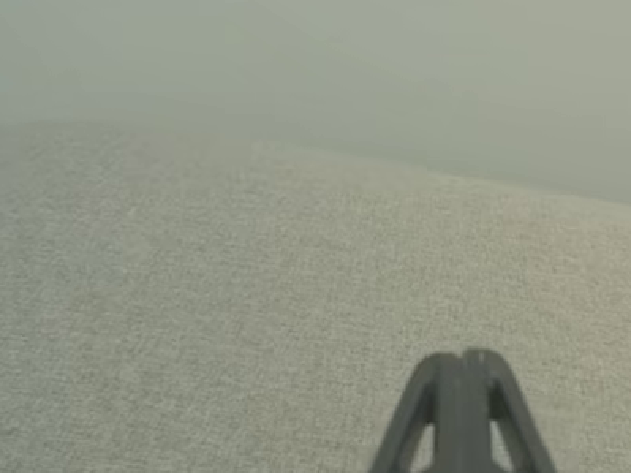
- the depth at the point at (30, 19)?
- 795 millimeters.
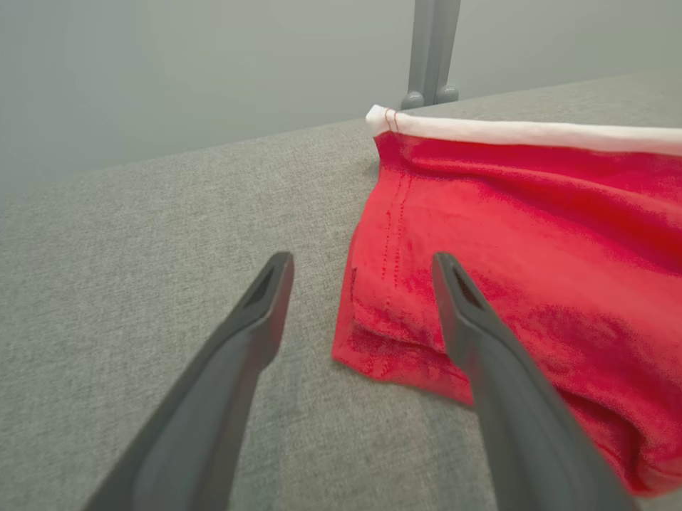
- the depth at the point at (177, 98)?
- 458 millimeters.
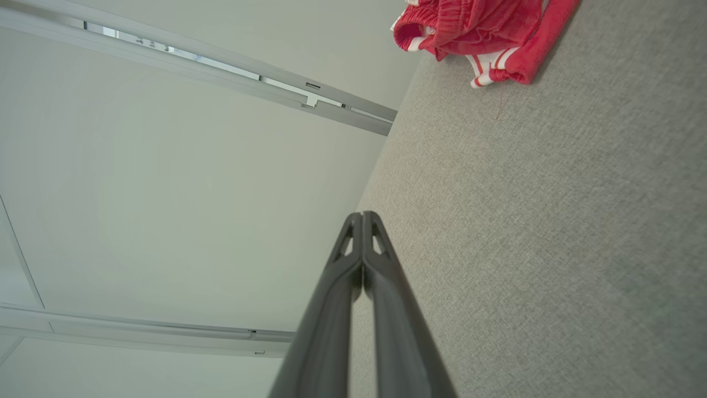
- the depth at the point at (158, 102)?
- 606 millimeters.
